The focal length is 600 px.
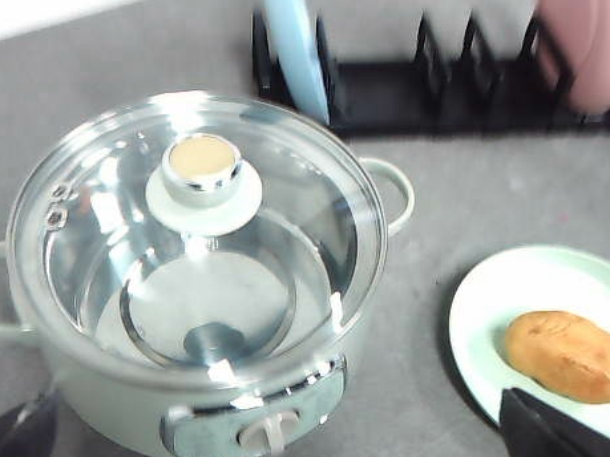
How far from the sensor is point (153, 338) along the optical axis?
1.480 feet

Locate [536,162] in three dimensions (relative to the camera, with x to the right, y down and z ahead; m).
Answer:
(0.248, -0.070, 0.662)

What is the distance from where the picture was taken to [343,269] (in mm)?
435

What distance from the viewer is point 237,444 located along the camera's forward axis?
36.1cm

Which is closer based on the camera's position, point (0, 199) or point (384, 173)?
point (384, 173)

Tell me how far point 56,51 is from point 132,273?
1.235 feet

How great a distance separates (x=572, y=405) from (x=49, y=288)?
0.400 meters

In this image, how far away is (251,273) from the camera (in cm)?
49.5

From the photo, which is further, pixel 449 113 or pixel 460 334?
pixel 449 113

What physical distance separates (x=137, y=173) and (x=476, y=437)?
32.9 cm

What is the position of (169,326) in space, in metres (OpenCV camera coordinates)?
(-0.104, 0.075, 0.458)

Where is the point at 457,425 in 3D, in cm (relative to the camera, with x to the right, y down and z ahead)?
(11.9, 15.4, 46.7)

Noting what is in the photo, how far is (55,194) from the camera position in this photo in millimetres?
406

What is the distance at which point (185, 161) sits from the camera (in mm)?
352

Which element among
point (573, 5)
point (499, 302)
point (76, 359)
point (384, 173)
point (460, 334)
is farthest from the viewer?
point (573, 5)

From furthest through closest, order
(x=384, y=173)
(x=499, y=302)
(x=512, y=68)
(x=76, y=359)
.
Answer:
(x=512, y=68) → (x=499, y=302) → (x=384, y=173) → (x=76, y=359)

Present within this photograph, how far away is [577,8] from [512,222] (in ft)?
0.706

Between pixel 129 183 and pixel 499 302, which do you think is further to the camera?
pixel 499 302

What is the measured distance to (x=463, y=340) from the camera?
50.8cm

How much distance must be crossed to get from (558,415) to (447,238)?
19.72 inches

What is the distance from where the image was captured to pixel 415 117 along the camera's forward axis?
673 millimetres

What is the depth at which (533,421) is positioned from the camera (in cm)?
9.8

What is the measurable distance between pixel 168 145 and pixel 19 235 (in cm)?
13.4
